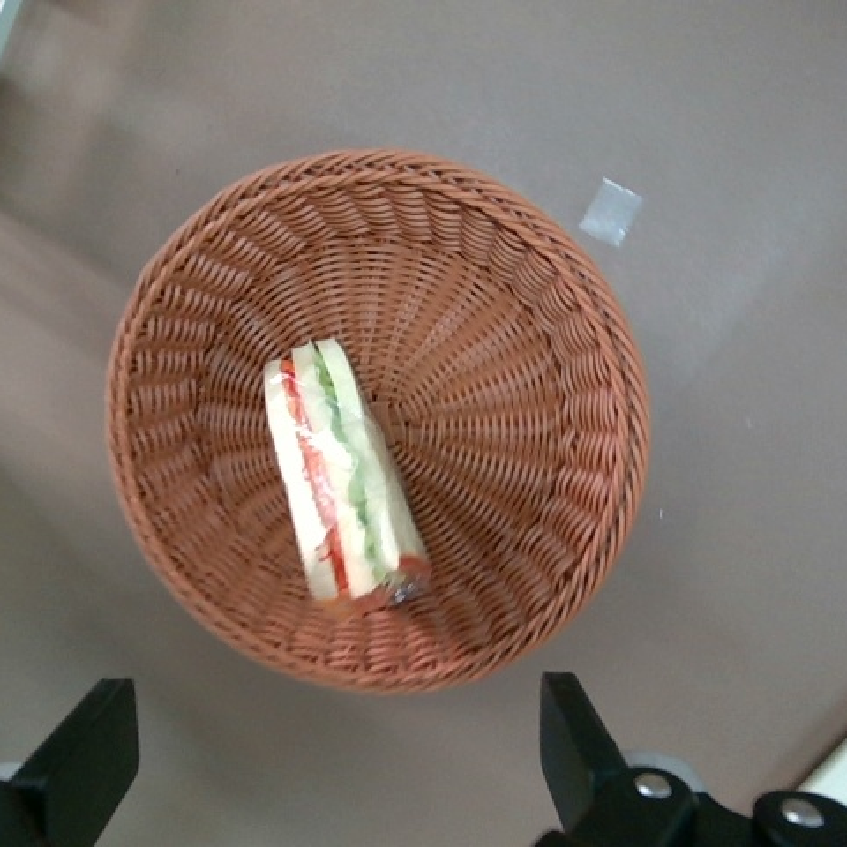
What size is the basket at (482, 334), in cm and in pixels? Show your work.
Real span ≈ 29.1 cm
Edge pixels: (377, 150), (377, 690)
Apparent span = 690 - 150 = 540 px
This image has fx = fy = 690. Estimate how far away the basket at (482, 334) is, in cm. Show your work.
Distance = focal length × real span / apparent span = 690 × 29.1 / 540 = 37.2 cm
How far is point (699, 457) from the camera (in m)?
0.399
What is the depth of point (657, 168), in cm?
37.5
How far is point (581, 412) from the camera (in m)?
0.377
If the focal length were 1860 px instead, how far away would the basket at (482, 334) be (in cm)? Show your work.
Distance = focal length × real span / apparent span = 1860 × 29.1 / 540 = 100.2 cm
